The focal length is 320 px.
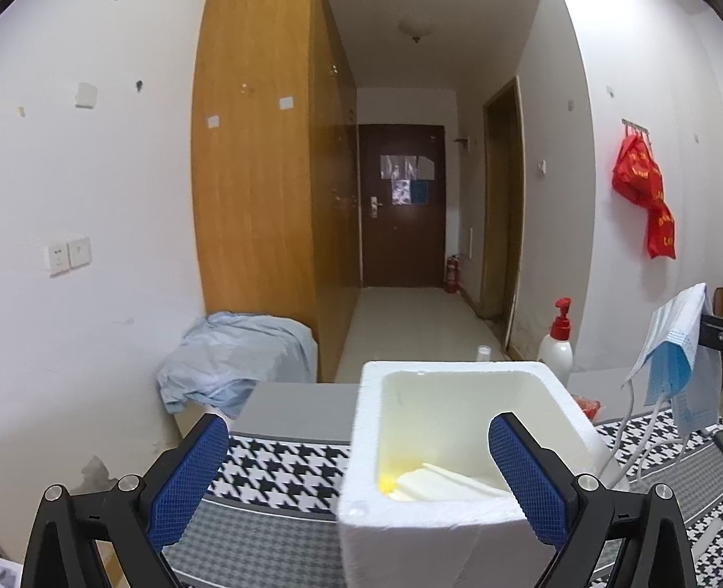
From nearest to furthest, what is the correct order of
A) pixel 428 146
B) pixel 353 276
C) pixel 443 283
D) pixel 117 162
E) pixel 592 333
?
pixel 117 162 < pixel 592 333 < pixel 353 276 < pixel 428 146 < pixel 443 283

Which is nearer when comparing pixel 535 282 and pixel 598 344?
pixel 598 344

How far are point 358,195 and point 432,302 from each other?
1.55 m

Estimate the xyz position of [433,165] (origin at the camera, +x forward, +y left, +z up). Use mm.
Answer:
(3541, -863, 1570)

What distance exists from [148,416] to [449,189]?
3692 mm

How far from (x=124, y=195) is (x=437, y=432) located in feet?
3.93

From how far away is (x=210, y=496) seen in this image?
11.27 inches

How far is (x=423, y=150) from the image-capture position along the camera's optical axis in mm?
3502

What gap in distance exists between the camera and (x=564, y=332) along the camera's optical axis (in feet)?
1.12

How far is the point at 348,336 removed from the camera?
2.57 metres

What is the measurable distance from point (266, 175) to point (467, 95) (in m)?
2.75

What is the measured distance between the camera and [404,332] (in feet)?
8.57

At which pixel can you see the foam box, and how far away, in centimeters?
(458, 520), 12.0 centimeters

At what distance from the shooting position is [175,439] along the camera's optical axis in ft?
3.63

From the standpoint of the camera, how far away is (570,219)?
1324 mm

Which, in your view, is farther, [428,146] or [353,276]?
[428,146]

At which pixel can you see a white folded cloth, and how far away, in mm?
(437,482), 253 mm

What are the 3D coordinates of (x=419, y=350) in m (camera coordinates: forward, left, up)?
(2.300, -0.437, -0.417)

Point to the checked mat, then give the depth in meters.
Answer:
[278, 467], 0.348 meters

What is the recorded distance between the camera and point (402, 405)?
0.28m
